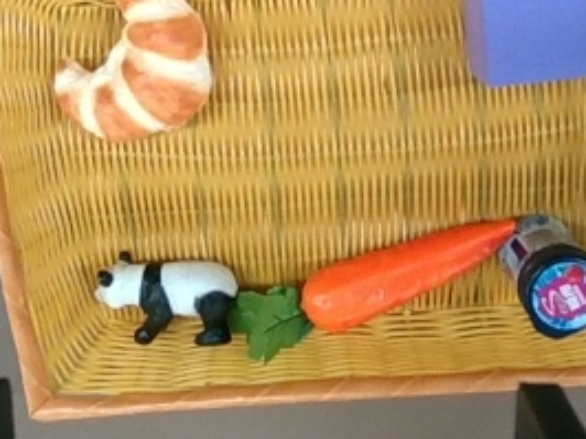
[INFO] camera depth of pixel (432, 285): 21.7 inches
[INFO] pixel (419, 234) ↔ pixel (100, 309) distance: 8.5 inches
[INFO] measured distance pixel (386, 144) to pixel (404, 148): 0.5 inches
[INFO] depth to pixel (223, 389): 21.1 inches
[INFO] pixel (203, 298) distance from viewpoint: 21.5 inches
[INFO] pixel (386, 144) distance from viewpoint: 21.6 inches
